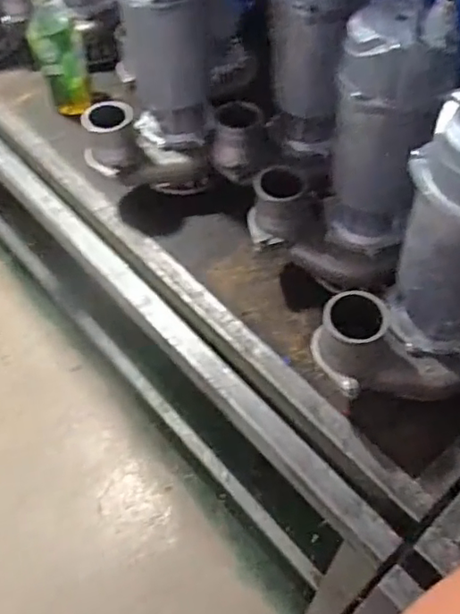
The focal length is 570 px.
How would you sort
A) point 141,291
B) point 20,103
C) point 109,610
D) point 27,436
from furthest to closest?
point 27,436 → point 109,610 → point 20,103 → point 141,291

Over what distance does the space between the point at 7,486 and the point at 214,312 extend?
108.0 centimetres

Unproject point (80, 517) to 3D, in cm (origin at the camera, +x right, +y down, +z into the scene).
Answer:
(-38.7, 54.8, 147.3)

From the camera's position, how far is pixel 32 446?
5.311 ft

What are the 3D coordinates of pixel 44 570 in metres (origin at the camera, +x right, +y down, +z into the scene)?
(-0.473, 0.672, 1.446)

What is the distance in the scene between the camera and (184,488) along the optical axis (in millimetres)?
1500

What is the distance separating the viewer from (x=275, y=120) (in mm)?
933

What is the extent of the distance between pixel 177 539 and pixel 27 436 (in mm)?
533

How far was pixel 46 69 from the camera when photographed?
3.613 ft

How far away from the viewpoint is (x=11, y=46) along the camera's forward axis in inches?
51.92

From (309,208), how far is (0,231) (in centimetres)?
136.6

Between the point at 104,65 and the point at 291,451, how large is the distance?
3.235ft

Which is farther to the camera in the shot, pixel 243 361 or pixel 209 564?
pixel 209 564

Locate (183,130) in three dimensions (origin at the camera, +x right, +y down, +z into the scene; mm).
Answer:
(-76, -289, 947)

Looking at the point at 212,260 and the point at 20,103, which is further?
the point at 20,103

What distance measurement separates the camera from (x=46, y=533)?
1488 mm

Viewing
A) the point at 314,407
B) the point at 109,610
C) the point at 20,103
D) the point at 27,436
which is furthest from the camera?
the point at 27,436

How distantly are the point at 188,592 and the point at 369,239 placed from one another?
1.051 meters

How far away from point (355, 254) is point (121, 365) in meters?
0.880

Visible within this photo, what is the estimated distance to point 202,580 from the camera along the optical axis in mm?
1397

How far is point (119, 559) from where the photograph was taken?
1.439 meters

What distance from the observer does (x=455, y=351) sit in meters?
0.703

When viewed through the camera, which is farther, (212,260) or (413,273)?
(212,260)
